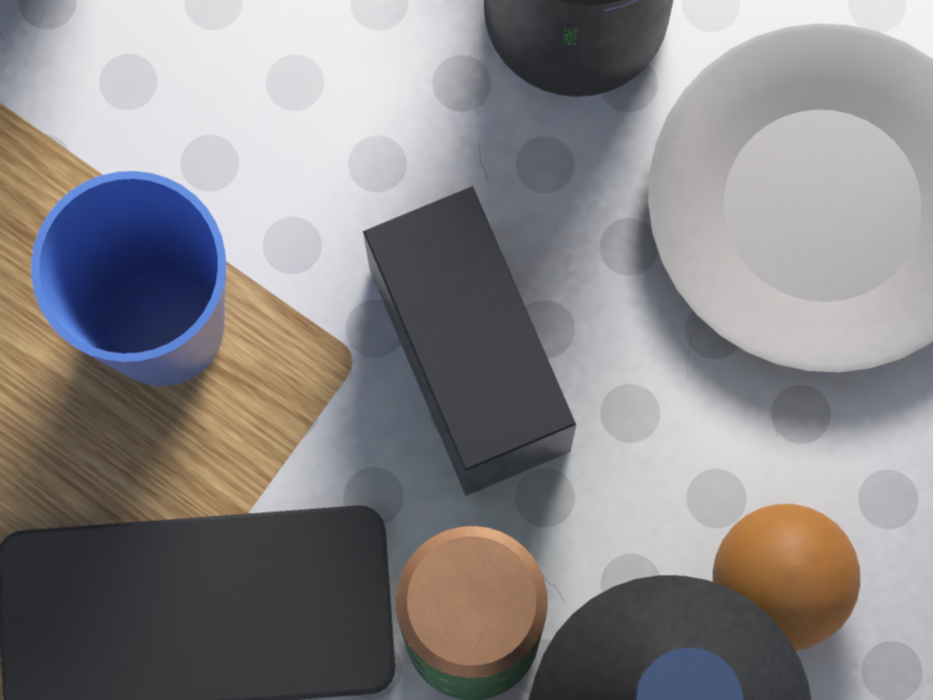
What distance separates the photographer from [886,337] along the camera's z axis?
111.2cm

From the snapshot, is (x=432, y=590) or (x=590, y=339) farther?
(x=590, y=339)

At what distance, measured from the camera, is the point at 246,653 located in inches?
43.22

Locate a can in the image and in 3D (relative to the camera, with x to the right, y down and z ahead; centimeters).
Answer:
(471, 612), at (0.2, 9.1, 97.5)

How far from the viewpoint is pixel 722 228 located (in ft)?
3.714

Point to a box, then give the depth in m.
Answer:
(469, 340), 1.057 m

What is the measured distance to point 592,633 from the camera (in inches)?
33.78

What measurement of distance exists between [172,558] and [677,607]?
1.014 ft

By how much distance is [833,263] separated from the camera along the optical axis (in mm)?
1130

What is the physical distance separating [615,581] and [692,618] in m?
0.265

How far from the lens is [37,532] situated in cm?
110.7

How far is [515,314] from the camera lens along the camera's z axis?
3.473ft

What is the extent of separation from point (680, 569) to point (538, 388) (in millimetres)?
109

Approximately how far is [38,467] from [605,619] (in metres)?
0.338

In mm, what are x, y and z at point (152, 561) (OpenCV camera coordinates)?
(-123, 83, 1105)

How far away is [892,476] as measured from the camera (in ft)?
3.669

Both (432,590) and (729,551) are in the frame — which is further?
(729,551)

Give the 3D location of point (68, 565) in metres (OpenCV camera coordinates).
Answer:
(-0.156, 0.085, 1.105)

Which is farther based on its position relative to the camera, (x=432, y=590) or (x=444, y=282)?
(x=444, y=282)
